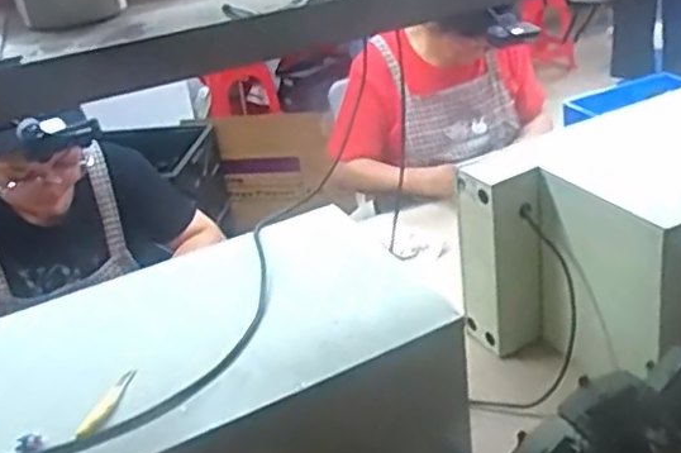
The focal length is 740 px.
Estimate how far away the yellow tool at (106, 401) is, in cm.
66.3
